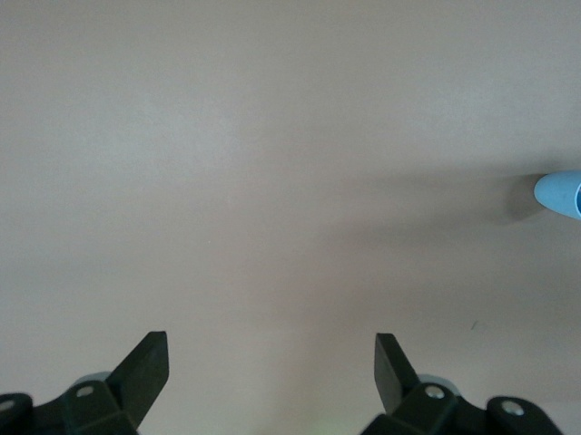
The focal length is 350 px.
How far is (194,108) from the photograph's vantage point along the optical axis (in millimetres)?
561

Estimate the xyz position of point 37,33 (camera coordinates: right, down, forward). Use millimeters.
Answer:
(-394, -290, 539)

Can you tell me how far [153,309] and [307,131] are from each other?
409 millimetres

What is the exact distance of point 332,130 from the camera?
1.863 feet

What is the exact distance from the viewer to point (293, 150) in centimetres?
57.4

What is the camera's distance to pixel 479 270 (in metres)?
0.612

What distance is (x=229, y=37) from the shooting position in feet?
1.777

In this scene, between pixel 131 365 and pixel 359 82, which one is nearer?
pixel 131 365

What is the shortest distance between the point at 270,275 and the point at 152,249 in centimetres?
20.8

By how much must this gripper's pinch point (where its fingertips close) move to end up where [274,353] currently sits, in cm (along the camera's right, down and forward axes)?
(-2.4, 18.0, 47.6)

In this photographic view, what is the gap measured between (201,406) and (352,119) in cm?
58.9

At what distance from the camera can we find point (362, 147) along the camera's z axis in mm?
573

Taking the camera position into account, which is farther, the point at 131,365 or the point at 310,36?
the point at 310,36

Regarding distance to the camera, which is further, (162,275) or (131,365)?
(162,275)

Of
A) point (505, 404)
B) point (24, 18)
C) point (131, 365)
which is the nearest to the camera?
point (505, 404)

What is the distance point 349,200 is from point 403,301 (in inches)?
8.11

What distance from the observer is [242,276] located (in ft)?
2.011

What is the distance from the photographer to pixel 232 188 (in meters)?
0.585

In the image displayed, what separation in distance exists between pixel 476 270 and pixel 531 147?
224 millimetres

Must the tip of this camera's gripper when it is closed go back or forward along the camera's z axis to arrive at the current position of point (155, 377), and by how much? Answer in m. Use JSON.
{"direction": "back", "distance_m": 0.026}

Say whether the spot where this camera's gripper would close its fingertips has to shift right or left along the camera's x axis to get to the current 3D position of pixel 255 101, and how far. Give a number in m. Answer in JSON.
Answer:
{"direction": "left", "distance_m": 0.050}

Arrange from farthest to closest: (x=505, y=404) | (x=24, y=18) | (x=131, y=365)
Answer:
1. (x=24, y=18)
2. (x=131, y=365)
3. (x=505, y=404)

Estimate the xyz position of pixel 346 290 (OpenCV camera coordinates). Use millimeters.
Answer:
(93, 121, 618)

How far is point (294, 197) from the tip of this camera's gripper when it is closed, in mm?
436

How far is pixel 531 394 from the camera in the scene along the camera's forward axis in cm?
65.7

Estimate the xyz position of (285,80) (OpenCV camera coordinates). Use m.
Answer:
(-0.012, -0.223, 0.553)

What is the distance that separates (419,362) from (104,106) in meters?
0.700
